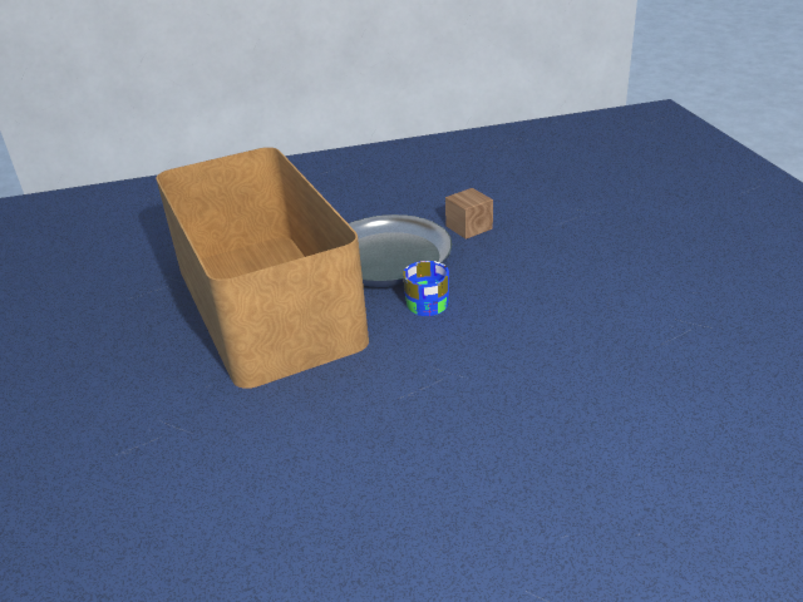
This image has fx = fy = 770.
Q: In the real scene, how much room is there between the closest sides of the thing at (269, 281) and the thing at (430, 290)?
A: about 54 mm
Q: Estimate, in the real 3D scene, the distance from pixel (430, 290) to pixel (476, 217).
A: about 173 mm
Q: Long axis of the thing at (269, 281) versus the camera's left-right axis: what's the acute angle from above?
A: about 64 deg
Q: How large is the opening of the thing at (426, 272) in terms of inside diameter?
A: about 43 mm
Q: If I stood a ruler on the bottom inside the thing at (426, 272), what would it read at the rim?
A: about 36 mm
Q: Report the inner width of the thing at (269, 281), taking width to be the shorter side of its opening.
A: about 135 mm
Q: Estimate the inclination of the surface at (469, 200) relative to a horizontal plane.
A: about 1 deg
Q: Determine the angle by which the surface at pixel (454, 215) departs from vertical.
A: about 0 deg
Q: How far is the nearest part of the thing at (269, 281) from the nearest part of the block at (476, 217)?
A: about 175 mm
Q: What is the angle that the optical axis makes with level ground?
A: about 34 deg
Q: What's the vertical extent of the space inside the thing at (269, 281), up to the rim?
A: about 117 mm
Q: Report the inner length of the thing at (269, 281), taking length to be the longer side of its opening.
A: about 255 mm
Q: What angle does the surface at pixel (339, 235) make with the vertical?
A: about 0 deg
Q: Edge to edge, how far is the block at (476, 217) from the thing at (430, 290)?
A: about 117 mm
